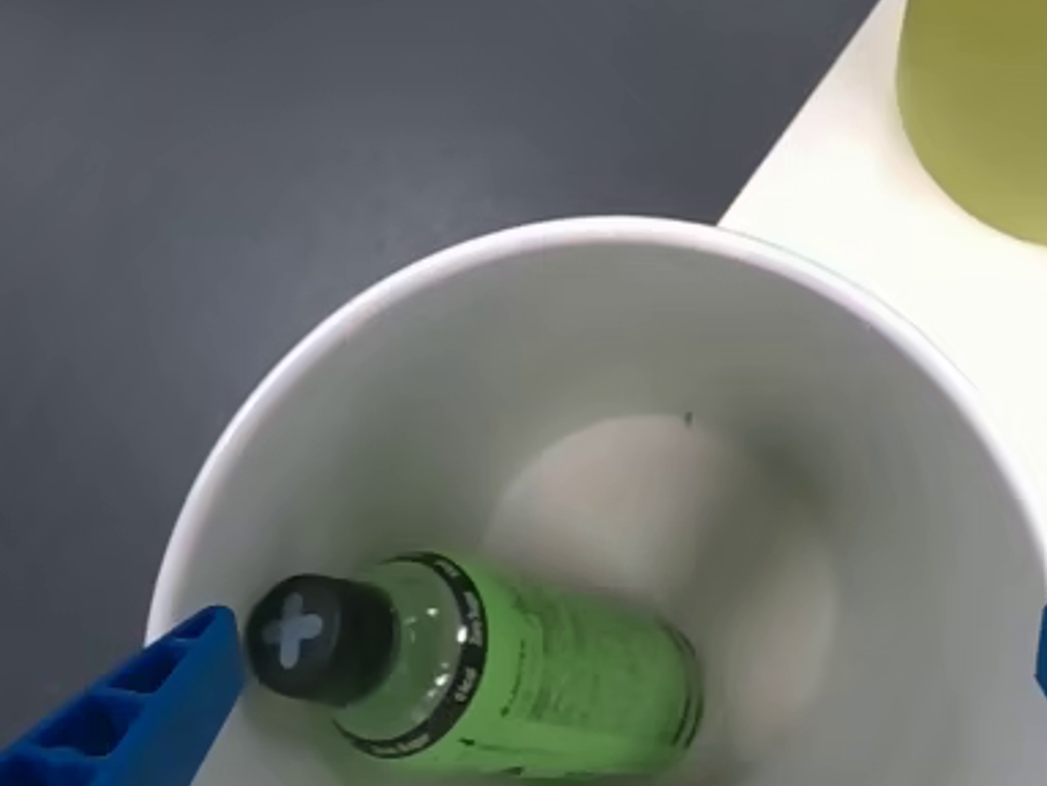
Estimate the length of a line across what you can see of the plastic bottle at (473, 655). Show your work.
Actual size ≈ 5.3 cm
Edges: (467, 773), (479, 566)
Size in the image = sqrt((479 - 467)^2 + (773 - 566)^2) = 207 px
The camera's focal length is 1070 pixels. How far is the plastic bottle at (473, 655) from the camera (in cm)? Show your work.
Distance = focal length * actual size / size in the image = 1070 * 5.3 / 207 = 27.4 cm
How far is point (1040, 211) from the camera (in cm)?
42.5
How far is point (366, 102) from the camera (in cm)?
127.2
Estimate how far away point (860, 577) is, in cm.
39.9
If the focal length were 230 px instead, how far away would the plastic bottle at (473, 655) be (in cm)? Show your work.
Distance = focal length * actual size / size in the image = 230 * 5.3 / 207 = 5.9 cm
